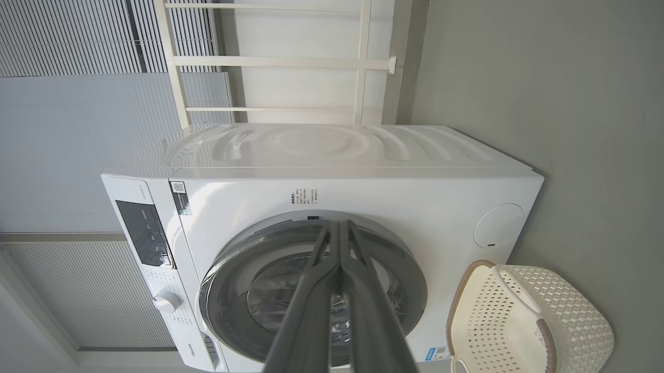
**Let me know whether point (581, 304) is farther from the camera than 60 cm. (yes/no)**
no

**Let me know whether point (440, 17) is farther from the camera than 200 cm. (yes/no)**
no

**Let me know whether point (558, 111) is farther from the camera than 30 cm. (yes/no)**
yes

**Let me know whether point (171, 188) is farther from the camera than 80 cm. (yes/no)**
no

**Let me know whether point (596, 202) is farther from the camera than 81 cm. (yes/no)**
no

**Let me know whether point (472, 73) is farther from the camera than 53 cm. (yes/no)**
yes

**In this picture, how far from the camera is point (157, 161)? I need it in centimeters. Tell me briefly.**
Roughly 44.7 cm.

